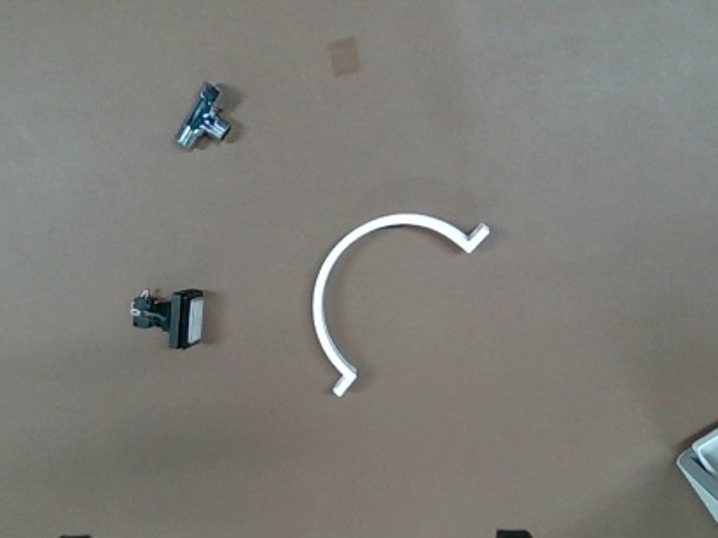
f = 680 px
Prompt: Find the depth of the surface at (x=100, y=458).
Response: approx. 63.9 cm

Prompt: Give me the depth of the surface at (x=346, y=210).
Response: approx. 60.4 cm

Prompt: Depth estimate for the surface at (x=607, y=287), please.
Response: approx. 60.4 cm

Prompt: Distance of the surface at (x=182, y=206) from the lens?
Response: approx. 60.9 cm

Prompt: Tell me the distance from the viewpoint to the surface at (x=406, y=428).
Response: approx. 62.6 cm

